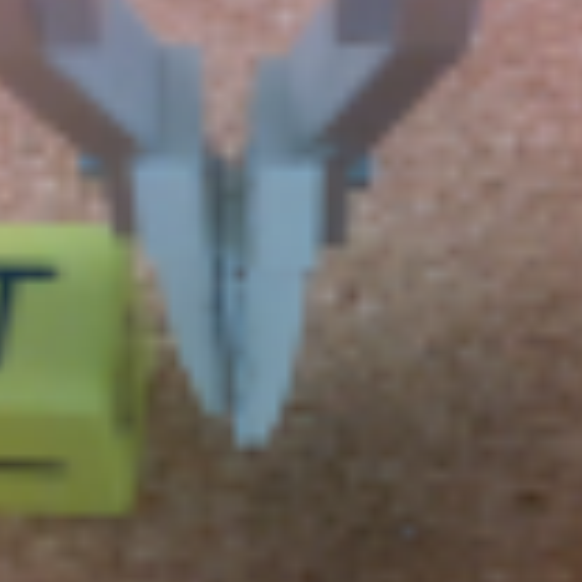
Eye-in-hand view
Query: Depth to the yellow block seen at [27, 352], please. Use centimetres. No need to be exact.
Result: 17 cm.
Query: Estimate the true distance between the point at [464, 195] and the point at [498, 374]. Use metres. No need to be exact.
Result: 0.04 m.
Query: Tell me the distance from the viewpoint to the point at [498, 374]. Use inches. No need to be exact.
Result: 8 in.
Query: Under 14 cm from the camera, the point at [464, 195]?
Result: Nope.
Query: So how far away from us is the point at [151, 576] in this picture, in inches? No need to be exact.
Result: 7 in.
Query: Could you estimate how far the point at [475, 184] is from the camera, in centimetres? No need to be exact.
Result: 24 cm.
